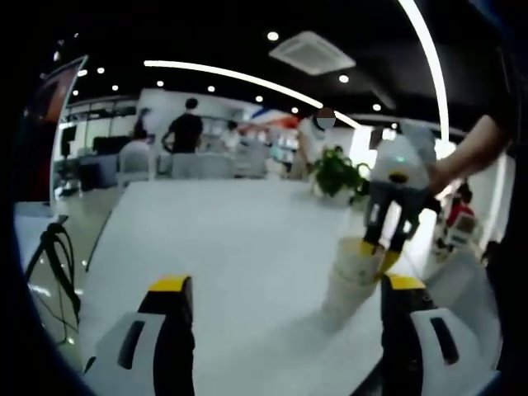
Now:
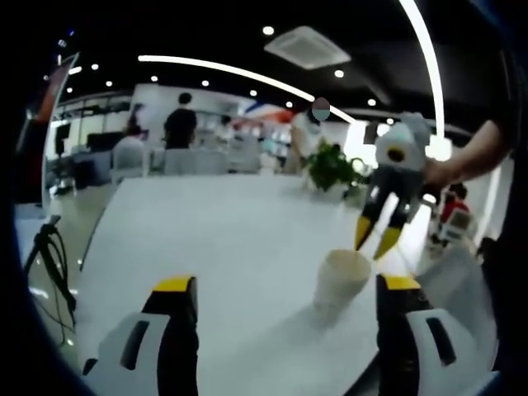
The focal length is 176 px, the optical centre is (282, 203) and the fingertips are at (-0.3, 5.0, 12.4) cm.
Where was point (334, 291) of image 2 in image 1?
[343, 295]
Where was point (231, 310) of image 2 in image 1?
[236, 311]
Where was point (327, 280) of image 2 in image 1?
[337, 282]
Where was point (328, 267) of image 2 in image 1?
[338, 269]
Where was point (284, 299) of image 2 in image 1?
[291, 301]
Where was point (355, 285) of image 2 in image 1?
[364, 291]
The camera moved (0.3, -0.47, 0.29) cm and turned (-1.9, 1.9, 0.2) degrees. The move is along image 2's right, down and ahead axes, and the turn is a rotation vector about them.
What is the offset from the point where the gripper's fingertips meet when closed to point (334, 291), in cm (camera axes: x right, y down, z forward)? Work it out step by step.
In image 1: (343, 295)
Lens distortion: too large to triangulate
Depth ≈ 21.0 cm
Right of the camera ≈ 7.1 cm
Down from the camera ≈ 12.0 cm
Offset = (right, down, depth) - fingertips = (7.1, 12.0, 21.0) - (-0.3, 5.0, 12.4) = (7.4, 7.0, 8.6) cm
If I closed now, would that point be between the fingertips? no
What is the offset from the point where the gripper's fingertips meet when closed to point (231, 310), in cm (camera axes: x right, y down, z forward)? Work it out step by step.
In image 1: (236, 311)
Lens distortion: too large to triangulate
Depth ≈ 23.2 cm
Right of the camera ≈ -8.0 cm
Down from the camera ≈ 16.9 cm
Offset = (right, down, depth) - fingertips = (-8.0, 16.9, 23.2) - (-0.3, 5.0, 12.4) = (-7.7, 11.9, 10.8) cm
If I closed now, would that point be between the fingertips? no
